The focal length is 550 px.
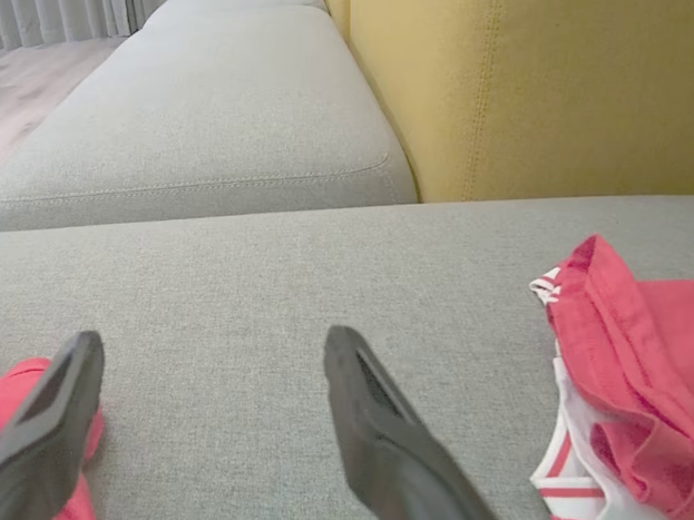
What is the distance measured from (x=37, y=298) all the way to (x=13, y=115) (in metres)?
2.14

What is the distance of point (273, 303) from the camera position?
34.0 centimetres

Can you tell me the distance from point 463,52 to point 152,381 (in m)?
0.45

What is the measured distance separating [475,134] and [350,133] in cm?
17.0

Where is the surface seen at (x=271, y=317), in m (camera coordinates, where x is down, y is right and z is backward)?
(0.035, -0.045, -0.328)

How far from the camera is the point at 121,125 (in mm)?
707

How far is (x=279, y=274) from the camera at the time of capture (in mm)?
372

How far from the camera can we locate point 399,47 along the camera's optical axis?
816 mm

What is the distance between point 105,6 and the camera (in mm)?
3315

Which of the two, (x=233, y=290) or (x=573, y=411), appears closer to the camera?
(x=573, y=411)

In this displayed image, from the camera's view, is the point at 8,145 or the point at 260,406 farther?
the point at 8,145

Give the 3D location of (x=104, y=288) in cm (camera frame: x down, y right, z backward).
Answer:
(1.9, -16.6, -35.6)

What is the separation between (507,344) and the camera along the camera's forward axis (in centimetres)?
31.8

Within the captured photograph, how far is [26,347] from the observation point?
297 mm

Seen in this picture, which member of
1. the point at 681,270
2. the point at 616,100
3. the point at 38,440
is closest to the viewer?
the point at 38,440

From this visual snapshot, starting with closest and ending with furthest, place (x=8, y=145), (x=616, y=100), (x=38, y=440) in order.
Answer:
(x=38, y=440)
(x=616, y=100)
(x=8, y=145)

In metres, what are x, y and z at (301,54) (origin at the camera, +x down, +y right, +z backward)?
(-0.366, -0.084, -1.015)

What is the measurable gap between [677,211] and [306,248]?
286mm

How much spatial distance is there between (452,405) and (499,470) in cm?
3.7

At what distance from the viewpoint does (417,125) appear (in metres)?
0.71

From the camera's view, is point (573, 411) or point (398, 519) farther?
point (573, 411)

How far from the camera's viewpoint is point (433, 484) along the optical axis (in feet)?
0.25

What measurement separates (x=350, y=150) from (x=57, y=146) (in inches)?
14.99
